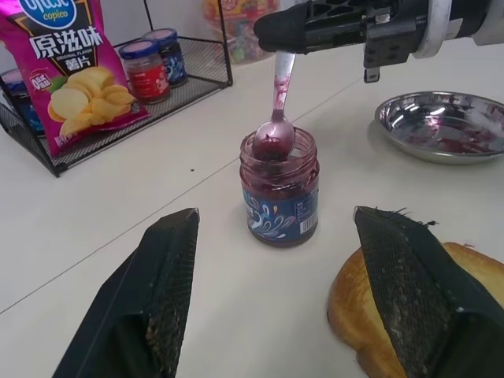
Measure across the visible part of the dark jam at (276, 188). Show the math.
Physical size ≈ 5.2 cm
Endpoints: (243, 193), (317, 183)
Apparent size = √((317 − 243)² + (193 − 183)²) = 75 px
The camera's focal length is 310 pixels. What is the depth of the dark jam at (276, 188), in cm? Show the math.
Depth = focal length × physical size ÷ apparent size = 310 × 5.2 ÷ 75 = 21.5 cm
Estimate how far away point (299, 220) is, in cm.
22.2
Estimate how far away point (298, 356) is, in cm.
17.8
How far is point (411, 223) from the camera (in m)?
0.078
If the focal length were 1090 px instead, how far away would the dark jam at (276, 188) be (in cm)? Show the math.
Depth = focal length × physical size ÷ apparent size = 1090 × 5.2 ÷ 75 = 75.6 cm
